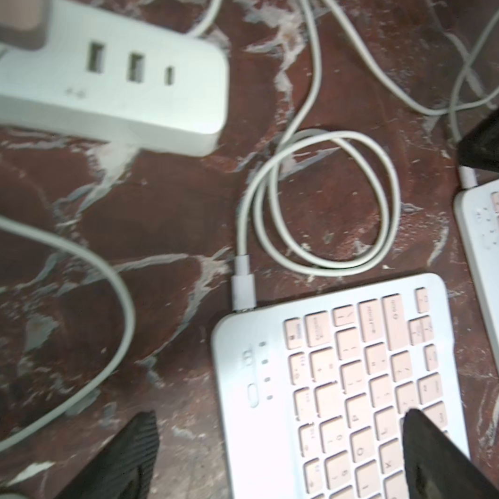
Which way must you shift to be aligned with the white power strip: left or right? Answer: Pretty sure it's left.
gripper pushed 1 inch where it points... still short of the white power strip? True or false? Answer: true
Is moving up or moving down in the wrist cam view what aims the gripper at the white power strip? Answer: Shift up.
